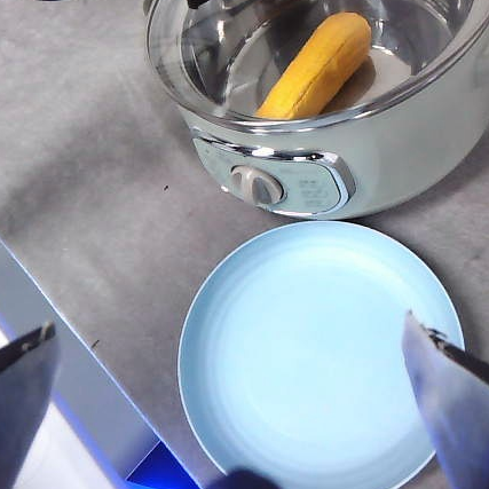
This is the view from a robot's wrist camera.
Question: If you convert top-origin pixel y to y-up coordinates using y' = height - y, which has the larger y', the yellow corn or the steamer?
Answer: the yellow corn

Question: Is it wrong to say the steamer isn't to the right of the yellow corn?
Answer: yes

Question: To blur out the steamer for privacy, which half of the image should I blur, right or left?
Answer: right

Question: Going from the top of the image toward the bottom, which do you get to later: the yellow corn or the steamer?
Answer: the steamer

